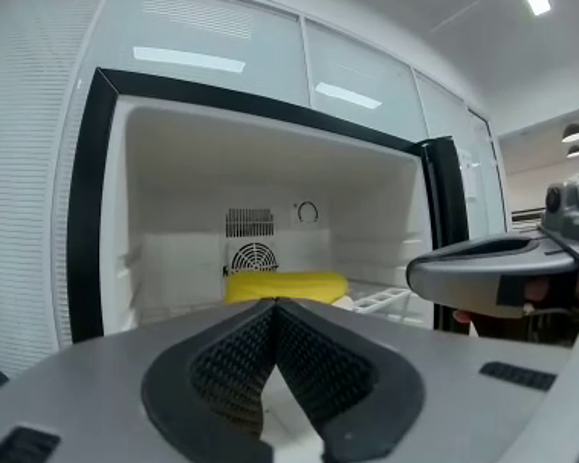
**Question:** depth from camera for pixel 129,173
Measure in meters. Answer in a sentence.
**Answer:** Its depth is about 0.150 metres.

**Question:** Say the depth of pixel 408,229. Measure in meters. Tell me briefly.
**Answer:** Somewhere near 0.328 metres.

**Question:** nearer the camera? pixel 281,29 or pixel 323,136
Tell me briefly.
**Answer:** Should be pixel 323,136.

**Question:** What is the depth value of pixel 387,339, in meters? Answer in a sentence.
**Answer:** It's roughly 0.077 metres from the lens.

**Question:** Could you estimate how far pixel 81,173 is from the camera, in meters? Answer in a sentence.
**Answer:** It's about 0.103 metres away.

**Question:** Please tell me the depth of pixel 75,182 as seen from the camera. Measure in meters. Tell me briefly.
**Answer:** Close to 0.101 metres.

